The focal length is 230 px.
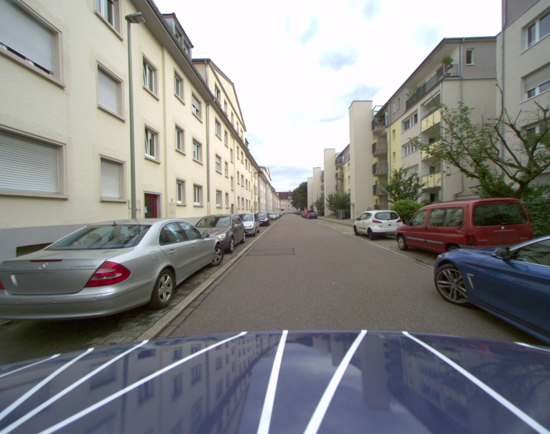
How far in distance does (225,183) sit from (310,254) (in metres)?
16.0

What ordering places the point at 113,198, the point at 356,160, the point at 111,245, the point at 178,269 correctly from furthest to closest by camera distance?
the point at 356,160 → the point at 113,198 → the point at 111,245 → the point at 178,269

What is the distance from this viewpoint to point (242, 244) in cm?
1132

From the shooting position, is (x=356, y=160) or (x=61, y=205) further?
(x=356, y=160)

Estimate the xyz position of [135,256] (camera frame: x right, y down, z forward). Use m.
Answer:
(-2.01, 0.57, 3.50)

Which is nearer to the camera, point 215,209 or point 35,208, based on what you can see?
point 35,208

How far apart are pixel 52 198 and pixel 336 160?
53032mm

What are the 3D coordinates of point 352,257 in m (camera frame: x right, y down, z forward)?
(2.75, 1.42, 8.01)

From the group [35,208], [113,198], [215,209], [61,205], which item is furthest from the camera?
[215,209]

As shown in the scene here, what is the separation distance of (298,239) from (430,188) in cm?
1594

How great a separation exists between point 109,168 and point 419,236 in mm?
10988

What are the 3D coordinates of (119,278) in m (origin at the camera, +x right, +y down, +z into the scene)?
(-1.96, 0.77, 3.07)

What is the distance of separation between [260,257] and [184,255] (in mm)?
4046

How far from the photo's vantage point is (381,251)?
365 inches

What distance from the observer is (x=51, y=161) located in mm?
6612

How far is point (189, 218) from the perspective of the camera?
14909 mm

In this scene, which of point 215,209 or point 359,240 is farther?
point 215,209

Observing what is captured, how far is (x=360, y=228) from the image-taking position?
42.9 feet

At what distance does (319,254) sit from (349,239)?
4.76m

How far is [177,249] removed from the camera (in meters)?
4.79

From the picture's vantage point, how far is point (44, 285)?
2797mm

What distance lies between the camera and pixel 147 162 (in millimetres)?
10816

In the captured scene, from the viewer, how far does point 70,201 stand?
7010 mm
